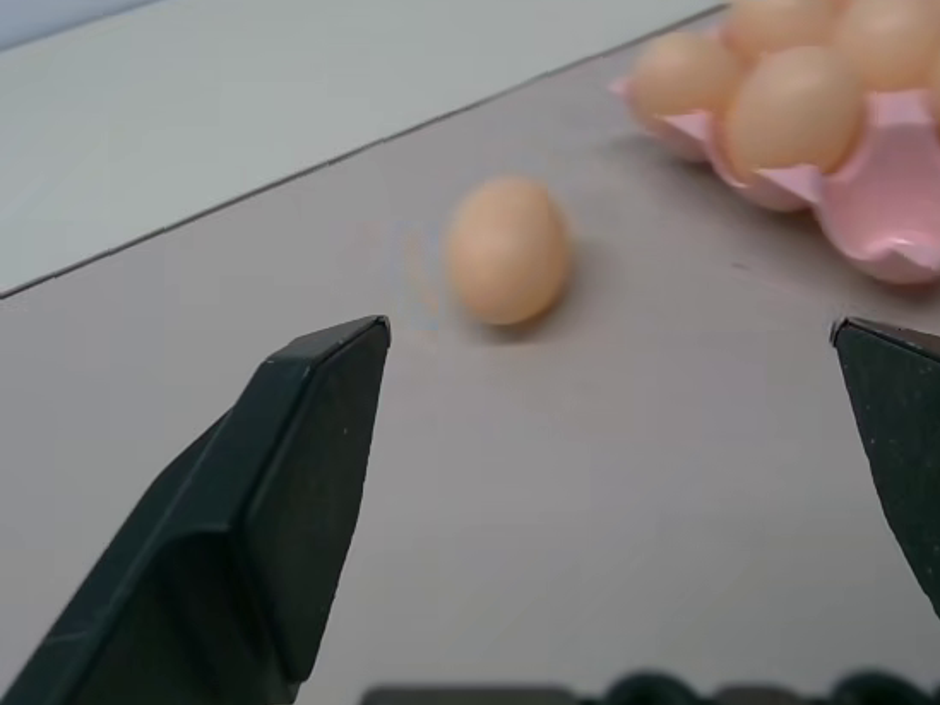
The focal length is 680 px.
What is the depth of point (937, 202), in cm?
18.4
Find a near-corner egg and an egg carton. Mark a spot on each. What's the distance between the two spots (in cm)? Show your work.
Near-corner egg: at (797, 113), depth ≈ 19.1 cm
Egg carton: at (911, 216), depth ≈ 18.5 cm
Gap in the image plane ≈ 4.2 cm
Depth gap = 19.1 − 18.5 = 0.6 cm
Total distance = √(gap in the image plane² + depth gap²) = √(4.2² + 0.6²) = 4.2 cm
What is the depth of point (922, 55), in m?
0.201
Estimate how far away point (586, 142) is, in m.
0.272
